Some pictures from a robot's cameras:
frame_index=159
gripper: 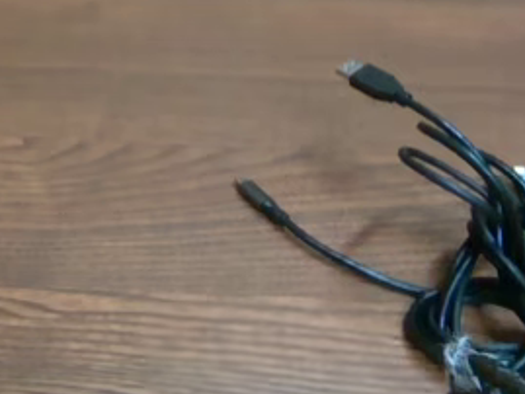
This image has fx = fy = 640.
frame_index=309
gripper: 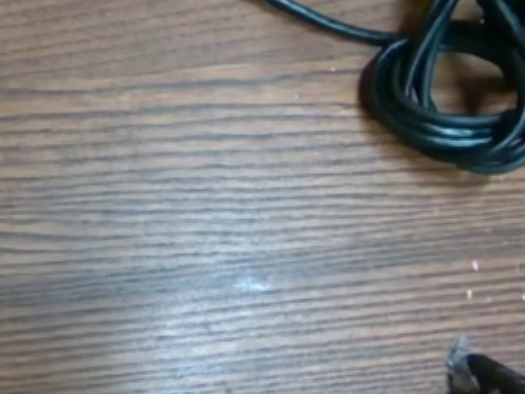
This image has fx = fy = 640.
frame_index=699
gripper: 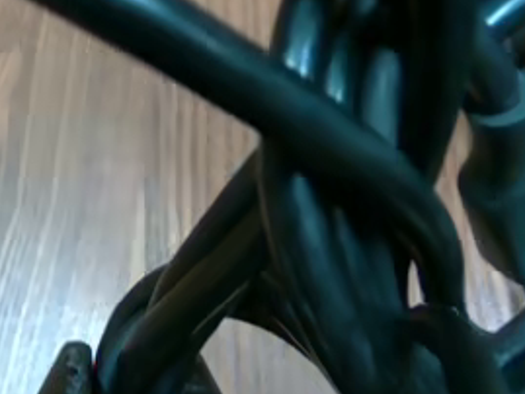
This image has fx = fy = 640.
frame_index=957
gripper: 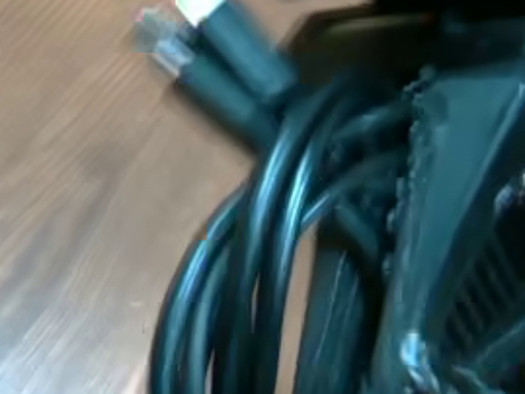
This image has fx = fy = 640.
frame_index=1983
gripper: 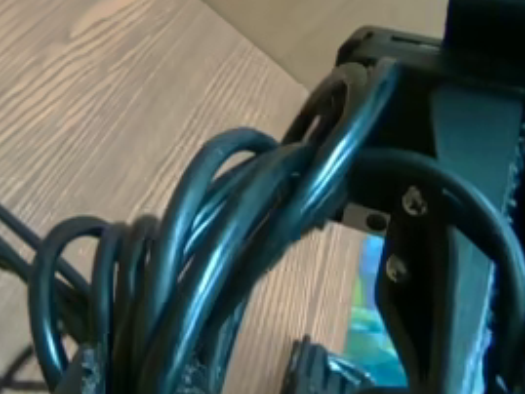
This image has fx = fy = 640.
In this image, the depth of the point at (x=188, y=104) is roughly 733 mm.
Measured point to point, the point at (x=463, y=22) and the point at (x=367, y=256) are 648 mm apart.
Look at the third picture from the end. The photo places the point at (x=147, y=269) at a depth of 340 mm.
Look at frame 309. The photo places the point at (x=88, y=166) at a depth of 219 mm.
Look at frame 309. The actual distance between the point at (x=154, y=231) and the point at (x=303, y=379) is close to 69 mm.
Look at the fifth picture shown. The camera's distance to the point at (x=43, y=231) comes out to 513 mm.
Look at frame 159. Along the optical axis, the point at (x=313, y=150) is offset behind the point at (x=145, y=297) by 109 mm.
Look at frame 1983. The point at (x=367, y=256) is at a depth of 805 mm.
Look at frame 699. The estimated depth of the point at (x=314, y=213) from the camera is 72 mm.
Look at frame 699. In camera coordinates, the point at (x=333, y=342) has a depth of 78 mm.
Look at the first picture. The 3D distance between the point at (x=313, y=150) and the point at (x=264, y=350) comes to 159 mm.
